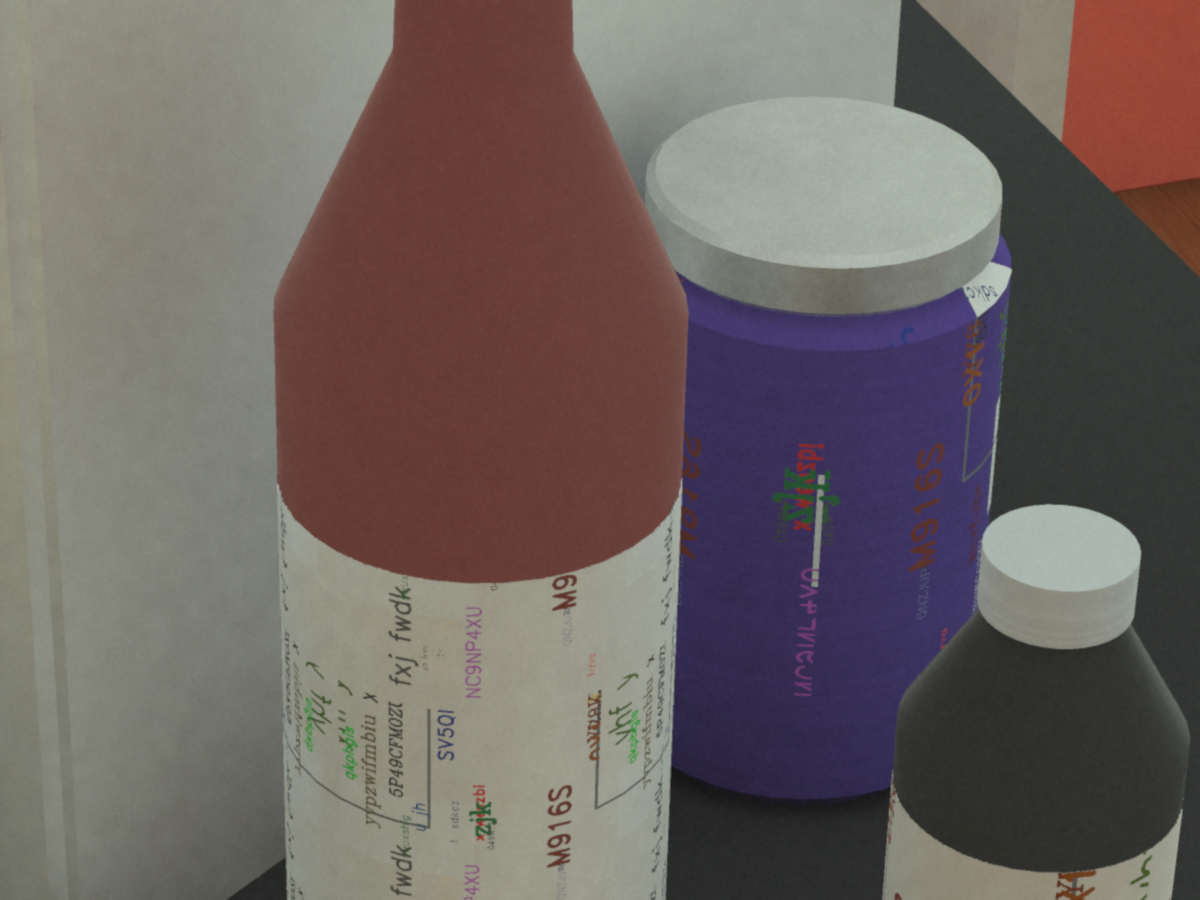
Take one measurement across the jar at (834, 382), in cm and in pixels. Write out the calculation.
Physical size ≈ 15.9 cm
Opposite edges: (821, 97), (854, 798)
Size in pixels = √((854 − 821)² + (798 − 97)²) = 702 px
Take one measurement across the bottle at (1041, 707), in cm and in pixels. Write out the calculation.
Physical size ≈ 5.5 cm
Opposite edges: (903, 696), (1185, 719)
Size in pixels = √((1185 − 903)² + (719 − 696)²) = 283 px
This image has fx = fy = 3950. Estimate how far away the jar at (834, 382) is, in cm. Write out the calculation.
Depth = focal length × physical size ÷ size in pixels = 3950 × 15.9 ÷ 702 = 89.5 cm
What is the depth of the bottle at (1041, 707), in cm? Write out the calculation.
Depth = focal length × physical size ÷ size in pixels = 3950 × 5.5 ÷ 283 = 76.8 cm
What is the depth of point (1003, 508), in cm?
101.5
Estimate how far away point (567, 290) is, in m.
0.693
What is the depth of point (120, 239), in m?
0.763
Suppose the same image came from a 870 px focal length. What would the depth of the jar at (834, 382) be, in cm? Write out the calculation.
Depth = focal length × physical size ÷ size in pixels = 870 × 15.9 ÷ 702 = 19.7 cm
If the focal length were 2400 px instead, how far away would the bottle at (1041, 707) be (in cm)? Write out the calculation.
Depth = focal length × physical size ÷ size in pixels = 2400 × 5.5 ÷ 283 = 46.6 cm
